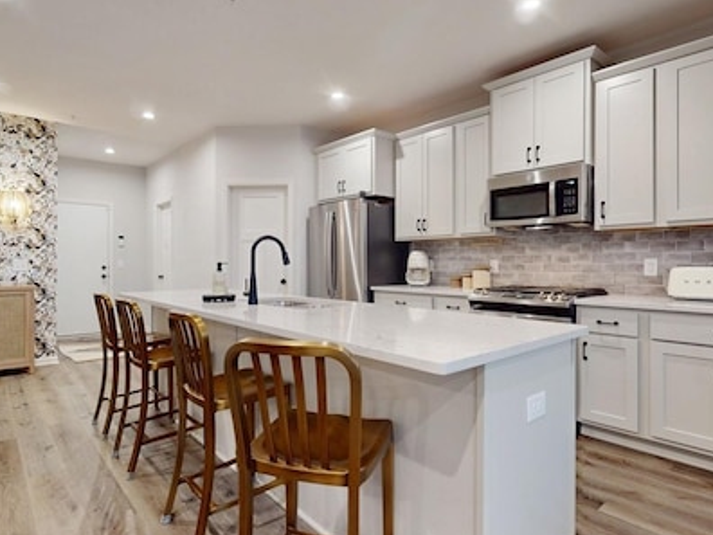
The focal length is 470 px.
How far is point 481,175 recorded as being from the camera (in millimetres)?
3928

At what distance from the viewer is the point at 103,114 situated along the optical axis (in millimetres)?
4760

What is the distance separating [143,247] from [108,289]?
82cm

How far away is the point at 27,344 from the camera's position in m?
4.62

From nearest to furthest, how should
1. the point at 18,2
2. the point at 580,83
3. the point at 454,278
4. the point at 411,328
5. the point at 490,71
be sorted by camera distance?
1. the point at 411,328
2. the point at 18,2
3. the point at 580,83
4. the point at 490,71
5. the point at 454,278

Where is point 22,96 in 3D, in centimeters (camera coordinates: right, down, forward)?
(-310, -159, 423)

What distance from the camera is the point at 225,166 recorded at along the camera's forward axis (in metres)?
5.16

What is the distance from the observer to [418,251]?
4.74 m

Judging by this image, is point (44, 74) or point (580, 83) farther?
point (44, 74)

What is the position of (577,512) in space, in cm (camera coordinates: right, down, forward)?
(101, 112, 217)

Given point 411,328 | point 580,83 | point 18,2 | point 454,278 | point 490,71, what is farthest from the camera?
point 454,278

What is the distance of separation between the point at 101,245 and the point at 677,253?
7129 mm

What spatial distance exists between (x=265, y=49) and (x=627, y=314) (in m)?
2.98

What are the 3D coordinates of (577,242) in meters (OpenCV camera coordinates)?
(1.69, -0.19, 3.61)

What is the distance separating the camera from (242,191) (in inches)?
207

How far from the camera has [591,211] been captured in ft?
10.6

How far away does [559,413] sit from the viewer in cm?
166

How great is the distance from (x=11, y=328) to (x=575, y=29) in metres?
5.51

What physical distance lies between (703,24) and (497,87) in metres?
1.28

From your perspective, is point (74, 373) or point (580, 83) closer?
point (580, 83)

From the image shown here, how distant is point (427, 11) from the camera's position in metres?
2.83

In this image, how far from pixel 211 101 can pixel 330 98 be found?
1138mm

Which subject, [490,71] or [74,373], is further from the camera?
[74,373]
